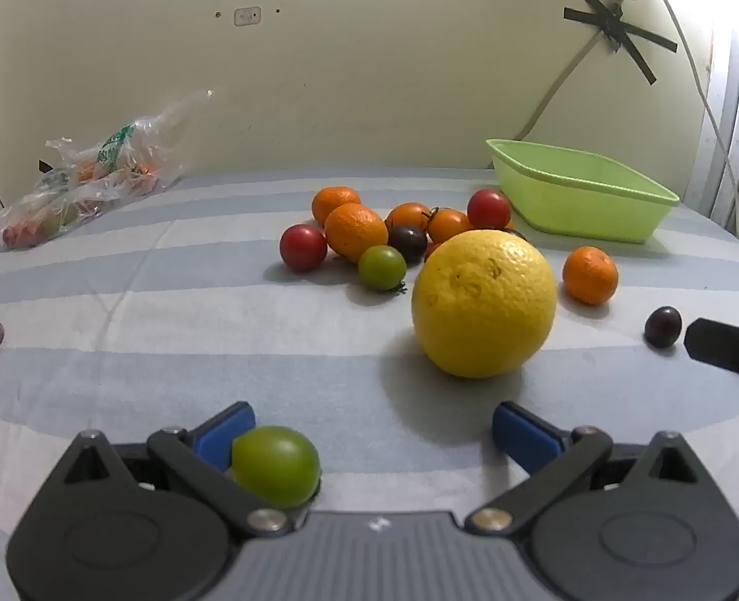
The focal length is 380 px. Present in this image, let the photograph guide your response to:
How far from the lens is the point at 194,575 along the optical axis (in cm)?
4.2

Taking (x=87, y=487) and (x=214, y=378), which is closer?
(x=87, y=487)

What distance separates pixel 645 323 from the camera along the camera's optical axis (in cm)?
20.3

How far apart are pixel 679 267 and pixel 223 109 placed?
1.835 ft

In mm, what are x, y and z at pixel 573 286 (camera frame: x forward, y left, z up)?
(216, -128, 10)

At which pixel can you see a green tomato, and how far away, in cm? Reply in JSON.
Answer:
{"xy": [276, 465], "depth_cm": 10.6}

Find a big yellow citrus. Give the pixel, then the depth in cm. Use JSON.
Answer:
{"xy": [485, 303], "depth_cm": 13.3}

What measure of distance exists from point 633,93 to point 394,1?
391mm

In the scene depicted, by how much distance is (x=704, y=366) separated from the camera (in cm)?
16.7

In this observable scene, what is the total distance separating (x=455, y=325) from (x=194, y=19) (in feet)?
1.673

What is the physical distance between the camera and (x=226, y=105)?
17.16 inches

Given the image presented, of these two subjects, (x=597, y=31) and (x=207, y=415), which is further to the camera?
(x=597, y=31)

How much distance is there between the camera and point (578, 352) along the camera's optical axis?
0.184 m

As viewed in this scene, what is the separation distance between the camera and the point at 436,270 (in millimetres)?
148

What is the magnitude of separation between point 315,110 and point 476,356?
429 mm

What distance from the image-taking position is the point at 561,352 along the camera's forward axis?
18.6cm

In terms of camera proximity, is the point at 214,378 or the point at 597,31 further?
the point at 597,31

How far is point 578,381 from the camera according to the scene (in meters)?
0.168

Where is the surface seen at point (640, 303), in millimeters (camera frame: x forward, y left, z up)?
(220, -192, 0)
